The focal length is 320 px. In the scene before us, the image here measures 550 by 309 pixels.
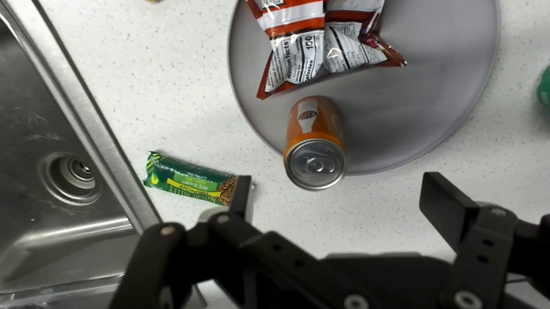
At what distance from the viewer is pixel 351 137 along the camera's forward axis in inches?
14.35

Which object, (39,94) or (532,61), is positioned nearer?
(532,61)

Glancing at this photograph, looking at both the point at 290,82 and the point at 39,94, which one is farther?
the point at 39,94

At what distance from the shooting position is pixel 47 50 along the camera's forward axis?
341 millimetres

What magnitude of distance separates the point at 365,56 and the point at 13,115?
415mm

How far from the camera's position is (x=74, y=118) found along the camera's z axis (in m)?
0.376

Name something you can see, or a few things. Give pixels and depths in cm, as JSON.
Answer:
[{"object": "green-wrapped bar", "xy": [189, 178], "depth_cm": 37.7}, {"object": "orange can", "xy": [316, 146], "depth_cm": 26.3}, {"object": "grey plate", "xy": [412, 112], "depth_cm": 34.6}]

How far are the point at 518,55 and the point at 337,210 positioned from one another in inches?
10.14

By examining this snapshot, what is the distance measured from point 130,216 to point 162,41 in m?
0.250

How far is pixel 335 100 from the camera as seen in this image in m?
0.346

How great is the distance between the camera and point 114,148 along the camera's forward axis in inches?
15.53

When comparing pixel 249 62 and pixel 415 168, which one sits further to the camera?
pixel 415 168

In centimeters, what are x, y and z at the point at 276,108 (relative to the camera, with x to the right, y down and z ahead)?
(0.0, -5.2, 35.3)

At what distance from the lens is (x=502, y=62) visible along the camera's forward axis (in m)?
0.318

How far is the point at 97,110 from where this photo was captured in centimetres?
37.1

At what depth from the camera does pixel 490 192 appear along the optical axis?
0.389 meters

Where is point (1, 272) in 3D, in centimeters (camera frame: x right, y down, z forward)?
(-46.0, 19.6, 52.6)

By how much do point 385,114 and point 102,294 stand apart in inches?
20.20
